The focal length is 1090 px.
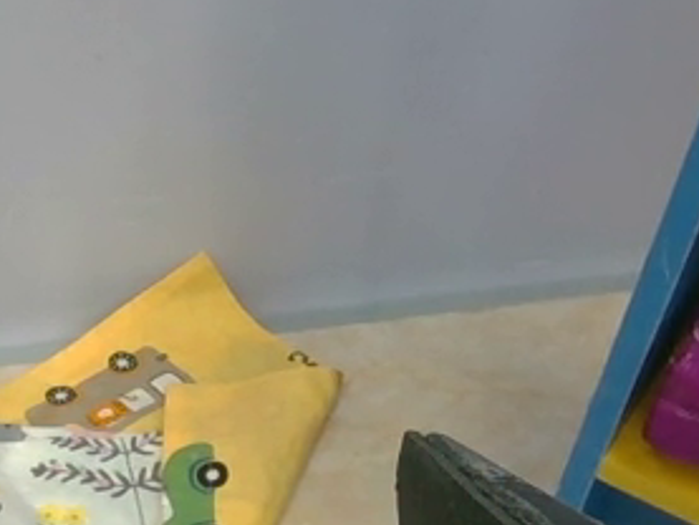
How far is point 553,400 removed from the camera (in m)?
0.718

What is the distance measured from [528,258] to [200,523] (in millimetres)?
355

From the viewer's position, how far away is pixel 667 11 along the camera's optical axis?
0.743 m

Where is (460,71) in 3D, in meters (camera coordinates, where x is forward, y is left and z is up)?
(0.713, -0.063, 0.116)

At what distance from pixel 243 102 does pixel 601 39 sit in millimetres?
229

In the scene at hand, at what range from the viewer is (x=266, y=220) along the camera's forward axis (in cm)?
73.0

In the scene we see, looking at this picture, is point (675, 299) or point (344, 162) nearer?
point (675, 299)

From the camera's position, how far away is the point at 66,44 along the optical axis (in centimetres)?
60.6

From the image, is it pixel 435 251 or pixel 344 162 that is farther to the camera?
pixel 435 251

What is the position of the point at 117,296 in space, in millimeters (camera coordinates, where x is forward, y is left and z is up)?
(722, 156, -23)

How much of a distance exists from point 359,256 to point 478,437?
0.520 feet

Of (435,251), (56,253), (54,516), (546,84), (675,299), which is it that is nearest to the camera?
(675,299)

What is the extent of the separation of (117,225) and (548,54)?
0.288 metres

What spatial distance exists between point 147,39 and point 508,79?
0.235 meters

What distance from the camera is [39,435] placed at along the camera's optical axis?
0.613 meters

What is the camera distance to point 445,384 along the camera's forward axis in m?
0.716

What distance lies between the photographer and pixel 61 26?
1.963ft

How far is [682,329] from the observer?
0.469m

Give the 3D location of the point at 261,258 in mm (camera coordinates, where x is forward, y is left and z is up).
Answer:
(745, 62, 2)

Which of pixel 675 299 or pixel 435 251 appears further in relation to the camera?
pixel 435 251

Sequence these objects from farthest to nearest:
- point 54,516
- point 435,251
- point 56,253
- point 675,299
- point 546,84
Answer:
point 435,251, point 546,84, point 56,253, point 54,516, point 675,299

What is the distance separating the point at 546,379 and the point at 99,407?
282 millimetres

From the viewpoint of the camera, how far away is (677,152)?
32.12 inches
